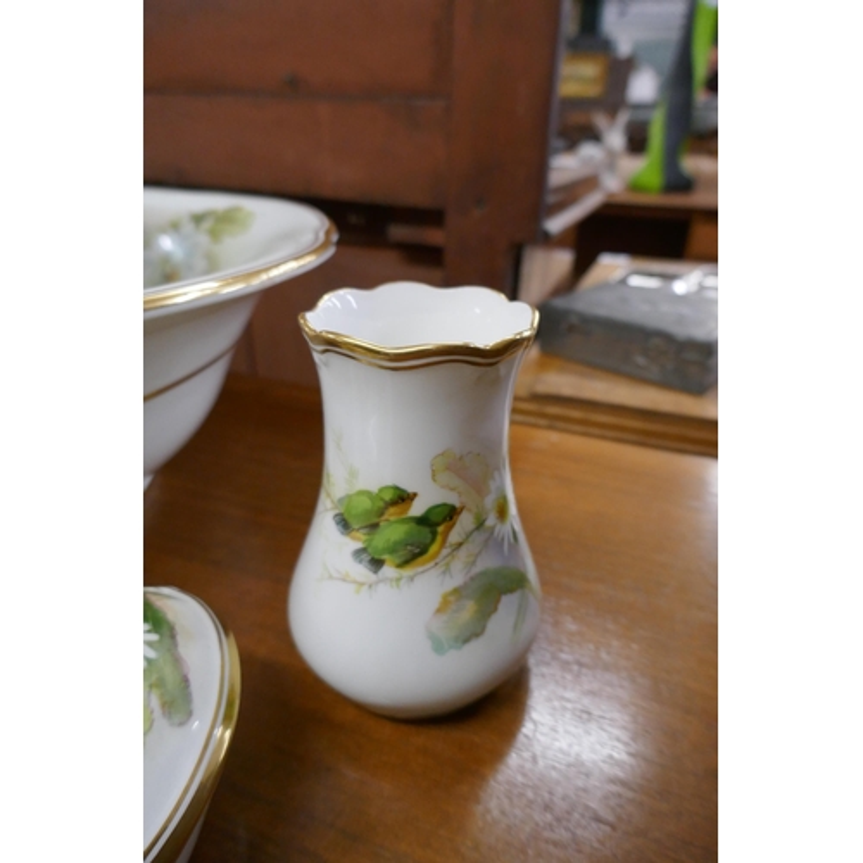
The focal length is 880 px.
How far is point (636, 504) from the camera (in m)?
0.450
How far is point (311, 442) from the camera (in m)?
0.499
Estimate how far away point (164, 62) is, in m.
0.568
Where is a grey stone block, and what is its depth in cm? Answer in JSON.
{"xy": [641, 328], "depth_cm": 59.8}
